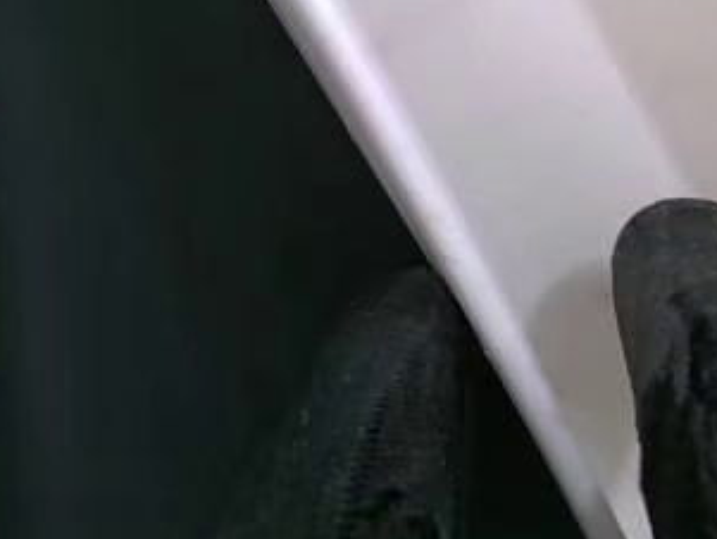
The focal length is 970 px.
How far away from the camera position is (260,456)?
0.075m

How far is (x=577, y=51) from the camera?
147 millimetres

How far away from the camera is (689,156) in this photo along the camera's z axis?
0.496 ft

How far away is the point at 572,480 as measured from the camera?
9.1cm

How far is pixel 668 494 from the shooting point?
67 millimetres

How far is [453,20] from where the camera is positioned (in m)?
0.140

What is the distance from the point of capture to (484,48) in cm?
14.1

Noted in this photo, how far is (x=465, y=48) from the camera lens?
0.457ft

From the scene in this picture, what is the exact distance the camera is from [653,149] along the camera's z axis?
148 mm
